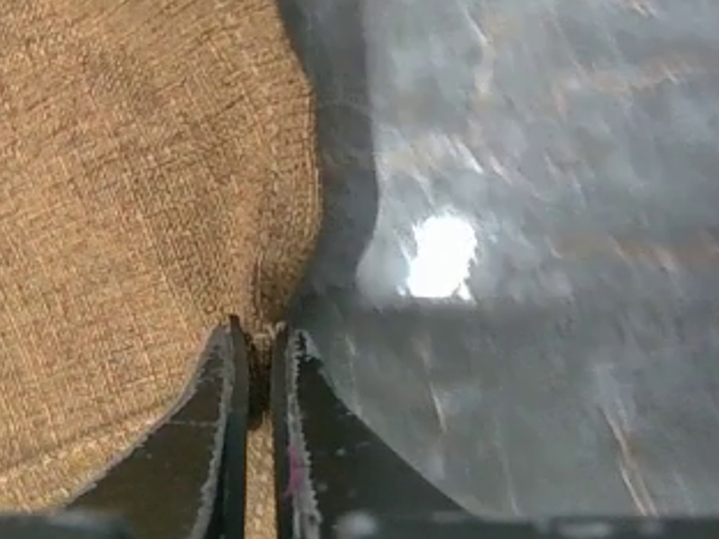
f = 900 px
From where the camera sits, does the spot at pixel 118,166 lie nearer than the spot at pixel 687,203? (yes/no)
no
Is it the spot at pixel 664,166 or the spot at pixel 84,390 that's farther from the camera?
spot at pixel 84,390
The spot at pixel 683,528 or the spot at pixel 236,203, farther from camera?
spot at pixel 236,203
